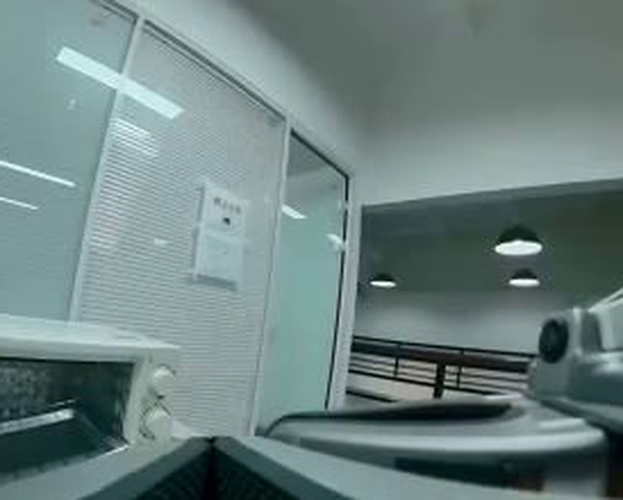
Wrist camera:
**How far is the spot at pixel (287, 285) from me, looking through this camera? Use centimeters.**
208 cm

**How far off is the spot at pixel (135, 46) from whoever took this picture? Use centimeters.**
124 cm

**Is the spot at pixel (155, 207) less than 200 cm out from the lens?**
yes

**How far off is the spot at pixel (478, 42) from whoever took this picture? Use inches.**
105 in

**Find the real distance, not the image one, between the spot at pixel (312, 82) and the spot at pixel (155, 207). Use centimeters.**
170 cm

